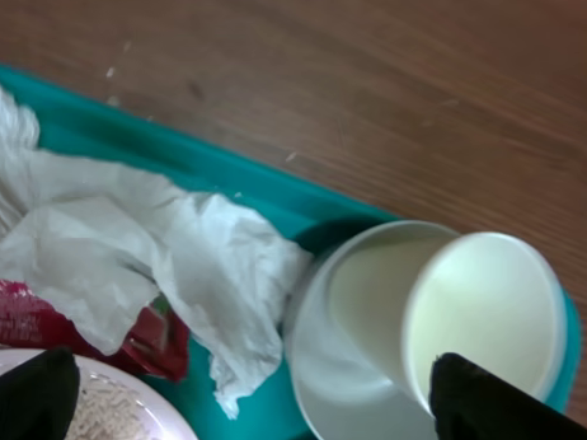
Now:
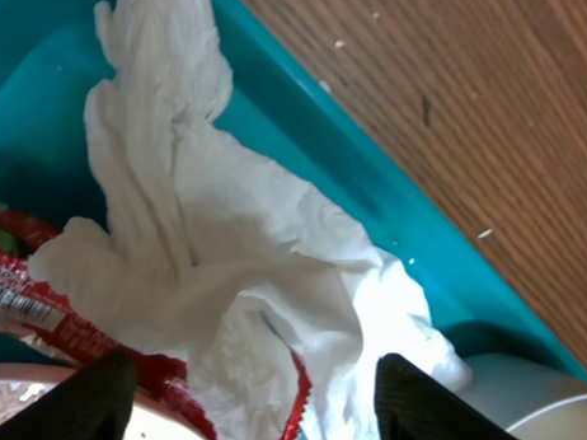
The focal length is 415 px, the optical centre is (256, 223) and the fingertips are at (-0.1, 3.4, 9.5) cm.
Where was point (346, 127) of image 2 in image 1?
[137, 124]
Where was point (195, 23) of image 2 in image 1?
out of view
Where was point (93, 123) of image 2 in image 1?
out of view
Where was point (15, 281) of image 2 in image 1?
out of view
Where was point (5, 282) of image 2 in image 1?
out of view
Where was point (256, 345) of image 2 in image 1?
[90, 262]
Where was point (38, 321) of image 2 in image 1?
out of view
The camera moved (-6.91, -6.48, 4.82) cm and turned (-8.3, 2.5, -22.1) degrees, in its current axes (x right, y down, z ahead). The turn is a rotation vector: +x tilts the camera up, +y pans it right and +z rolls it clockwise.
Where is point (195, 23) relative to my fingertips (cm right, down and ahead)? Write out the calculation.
In image 1: out of view, so can't triangulate
Depth ~ 9.8 cm
Right of the camera = (x - centre x) * depth / focal length = (195 - 256) * 9.8 / 415 = -1.4 cm
Down from the camera = (y - centre y) * depth / focal length = (23 - 223) * 9.8 / 415 = -4.7 cm
From the fingertips = (right, down, depth) - fingertips = (-1.4, -4.7, 9.8) - (-0.1, 3.4, 9.5) = (-1.3, -8.1, 0.3) cm
Between the fingers? no
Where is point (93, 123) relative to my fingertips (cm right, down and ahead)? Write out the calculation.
In image 1: out of view, so can't triangulate
Depth ~ 9.8 cm
Right of the camera = (x - centre x) * depth / focal length = (93 - 256) * 9.8 / 415 = -3.8 cm
Down from the camera = (y - centre y) * depth / focal length = (123 - 223) * 9.8 / 415 = -2.4 cm
From the fingertips = (right, down, depth) - fingertips = (-3.8, -2.4, 9.8) - (-0.1, 3.4, 9.5) = (-3.7, -5.8, 0.3) cm
Between the fingers? no
